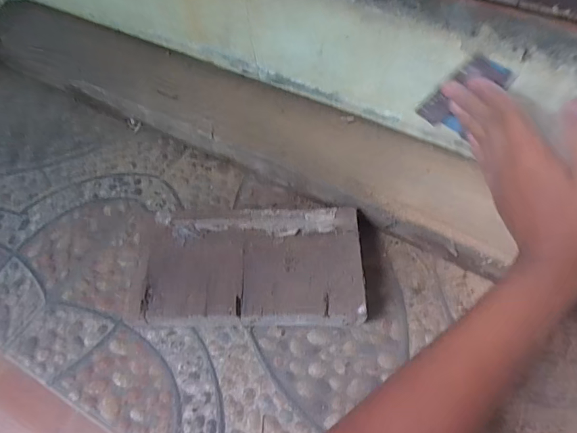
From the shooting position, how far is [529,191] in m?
0.283

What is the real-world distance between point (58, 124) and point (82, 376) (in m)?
0.319

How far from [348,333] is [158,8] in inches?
16.18

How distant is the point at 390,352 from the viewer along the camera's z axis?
0.340 metres

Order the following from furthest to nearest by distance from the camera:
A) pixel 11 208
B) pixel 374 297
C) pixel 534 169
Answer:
pixel 11 208 > pixel 374 297 > pixel 534 169

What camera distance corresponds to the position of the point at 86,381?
33.2 centimetres

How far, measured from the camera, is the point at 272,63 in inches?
17.00

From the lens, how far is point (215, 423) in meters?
0.314

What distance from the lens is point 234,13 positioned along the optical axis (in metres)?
0.396

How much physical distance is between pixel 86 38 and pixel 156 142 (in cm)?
15.5

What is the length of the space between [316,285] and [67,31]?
1.480 ft

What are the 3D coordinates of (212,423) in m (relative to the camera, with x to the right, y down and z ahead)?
(-0.061, 0.166, 0.314)

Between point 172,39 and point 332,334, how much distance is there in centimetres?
40.0

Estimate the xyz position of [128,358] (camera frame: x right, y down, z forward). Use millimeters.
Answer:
(-140, 124, 343)

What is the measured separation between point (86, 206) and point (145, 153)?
0.296 feet

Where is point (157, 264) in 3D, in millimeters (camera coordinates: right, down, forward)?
(-119, 44, 360)

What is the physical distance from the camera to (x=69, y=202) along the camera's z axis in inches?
17.13

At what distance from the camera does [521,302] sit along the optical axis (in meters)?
0.246

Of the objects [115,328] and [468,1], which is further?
[115,328]

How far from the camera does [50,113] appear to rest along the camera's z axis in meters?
0.503

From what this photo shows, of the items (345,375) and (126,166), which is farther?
(126,166)

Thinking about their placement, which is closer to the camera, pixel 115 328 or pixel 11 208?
pixel 115 328

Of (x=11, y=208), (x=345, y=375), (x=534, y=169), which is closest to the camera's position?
(x=534, y=169)
